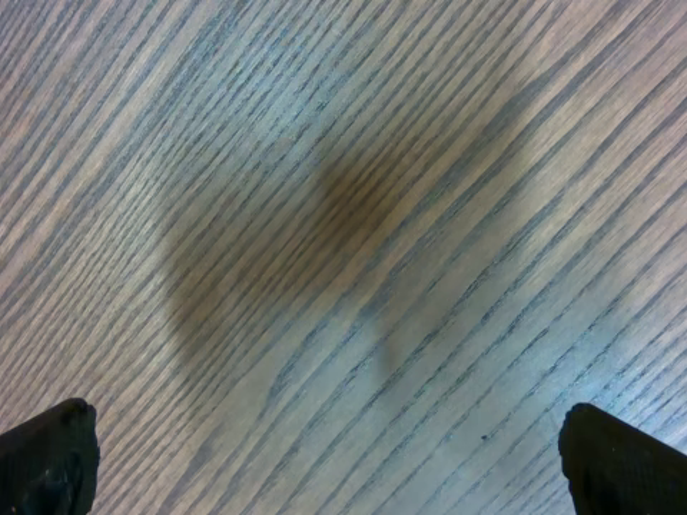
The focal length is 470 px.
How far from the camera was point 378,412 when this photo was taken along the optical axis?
166 mm

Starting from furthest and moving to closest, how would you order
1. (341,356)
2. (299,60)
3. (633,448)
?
1. (341,356)
2. (299,60)
3. (633,448)

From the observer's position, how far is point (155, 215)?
0.499 feet

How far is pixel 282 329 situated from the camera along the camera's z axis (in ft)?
0.524

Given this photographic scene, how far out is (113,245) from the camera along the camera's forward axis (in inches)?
6.09

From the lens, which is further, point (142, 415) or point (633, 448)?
point (142, 415)

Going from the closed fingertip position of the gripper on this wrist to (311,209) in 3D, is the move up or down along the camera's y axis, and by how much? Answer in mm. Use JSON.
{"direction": "up", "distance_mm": 50}

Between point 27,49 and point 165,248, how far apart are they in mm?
74

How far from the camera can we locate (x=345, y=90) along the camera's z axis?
0.141 meters

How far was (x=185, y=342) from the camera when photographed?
162mm

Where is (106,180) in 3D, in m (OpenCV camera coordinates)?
(-0.077, -0.025, 0.150)

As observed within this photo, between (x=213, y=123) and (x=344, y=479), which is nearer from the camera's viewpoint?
(x=213, y=123)

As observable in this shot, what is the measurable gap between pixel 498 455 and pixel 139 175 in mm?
158

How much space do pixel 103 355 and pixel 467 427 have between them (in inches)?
5.20

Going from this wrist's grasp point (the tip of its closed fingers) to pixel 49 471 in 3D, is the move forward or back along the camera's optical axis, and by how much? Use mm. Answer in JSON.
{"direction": "back", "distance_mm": 17}

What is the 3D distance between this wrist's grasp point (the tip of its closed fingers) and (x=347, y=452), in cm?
8.4

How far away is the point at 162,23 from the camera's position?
13.9 cm

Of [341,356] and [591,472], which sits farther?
[341,356]

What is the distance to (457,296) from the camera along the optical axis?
6.10 inches

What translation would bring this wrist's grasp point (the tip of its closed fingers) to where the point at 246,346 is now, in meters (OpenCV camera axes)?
(-0.033, -0.003, 0.067)

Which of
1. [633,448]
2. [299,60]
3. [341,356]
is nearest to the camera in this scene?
[633,448]

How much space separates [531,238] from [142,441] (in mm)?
156

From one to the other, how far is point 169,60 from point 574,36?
0.122 metres

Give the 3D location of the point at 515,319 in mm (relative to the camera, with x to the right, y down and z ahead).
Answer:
(58, 21, 156)

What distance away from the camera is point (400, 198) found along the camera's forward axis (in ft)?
0.486

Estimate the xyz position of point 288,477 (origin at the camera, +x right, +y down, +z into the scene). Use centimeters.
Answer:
(-2.1, 8.2, 17.3)

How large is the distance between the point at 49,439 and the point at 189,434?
9.9cm
